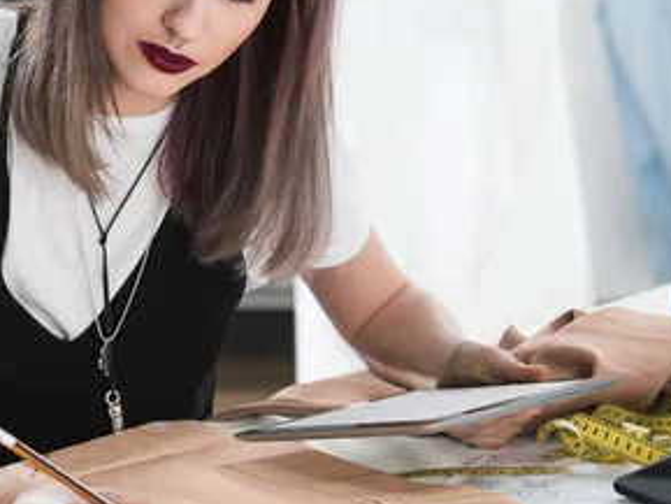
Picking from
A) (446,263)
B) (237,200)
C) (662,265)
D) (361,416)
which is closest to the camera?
(361,416)

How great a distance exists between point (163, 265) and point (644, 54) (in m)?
2.23

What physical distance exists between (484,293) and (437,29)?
50 centimetres

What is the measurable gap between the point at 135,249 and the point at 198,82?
17cm

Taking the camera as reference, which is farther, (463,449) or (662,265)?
(662,265)

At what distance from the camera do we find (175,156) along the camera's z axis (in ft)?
5.68

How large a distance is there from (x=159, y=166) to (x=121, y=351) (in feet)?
0.60

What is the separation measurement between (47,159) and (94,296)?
14 cm

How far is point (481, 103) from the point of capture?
3326mm

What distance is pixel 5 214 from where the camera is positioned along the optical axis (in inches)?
63.6

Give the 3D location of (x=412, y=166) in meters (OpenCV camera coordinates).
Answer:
(0.14, -0.16, 3.31)

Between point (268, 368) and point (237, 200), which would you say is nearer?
point (237, 200)

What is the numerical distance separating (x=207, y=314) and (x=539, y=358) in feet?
1.20

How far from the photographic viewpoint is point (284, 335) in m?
4.26

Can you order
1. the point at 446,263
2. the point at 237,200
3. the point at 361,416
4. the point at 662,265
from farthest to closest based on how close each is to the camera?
the point at 662,265, the point at 446,263, the point at 237,200, the point at 361,416

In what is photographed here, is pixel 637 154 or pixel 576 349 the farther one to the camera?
pixel 637 154

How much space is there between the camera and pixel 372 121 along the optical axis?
3265 millimetres

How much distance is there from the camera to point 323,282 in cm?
189

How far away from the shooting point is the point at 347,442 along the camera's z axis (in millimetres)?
1463

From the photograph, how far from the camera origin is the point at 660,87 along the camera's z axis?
12.4ft

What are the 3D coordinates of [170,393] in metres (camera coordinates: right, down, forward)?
(-0.16, 0.14, 1.77)

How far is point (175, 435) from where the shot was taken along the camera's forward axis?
146 cm

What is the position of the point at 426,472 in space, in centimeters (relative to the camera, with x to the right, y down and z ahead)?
(7, 17, 140)
